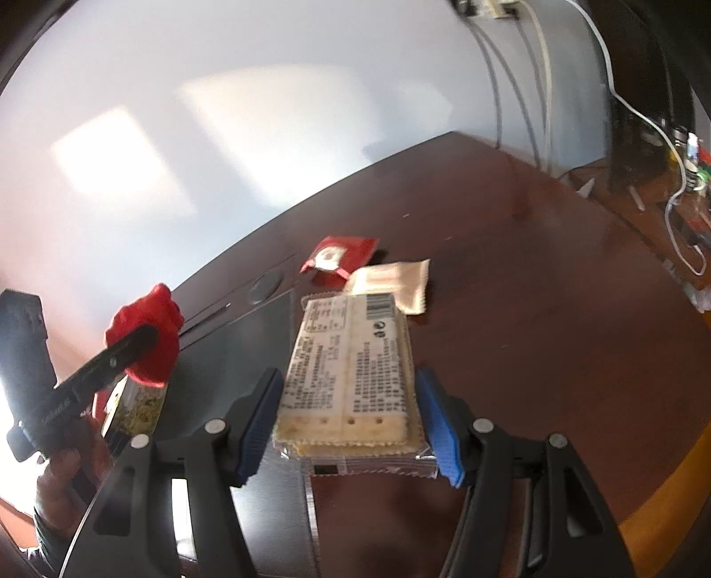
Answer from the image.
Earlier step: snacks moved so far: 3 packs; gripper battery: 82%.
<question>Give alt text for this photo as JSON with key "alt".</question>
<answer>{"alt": "A gripper holds a clear pack of crackers over a dark wooden desk with small wrapped snacks on it."}</answer>
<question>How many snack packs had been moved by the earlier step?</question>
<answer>By the earlier step, 3 packs had been moved.</answer>
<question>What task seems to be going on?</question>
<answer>Picking up packaged snacks</answer>
<question>How far are the dark desk at x=533, y=334 and the red packet at x=338, y=260 from each other?</question>
<answer>0.202 m.</answer>
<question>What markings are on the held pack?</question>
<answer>It has dark printed text and a barcode on its clear wrapper.</answer>
<question>Do you think the cracker pack at x=351, y=369 or the red packet at x=338, y=260 is closer to the camera?</question>
<answer>The cracker pack.</answer>
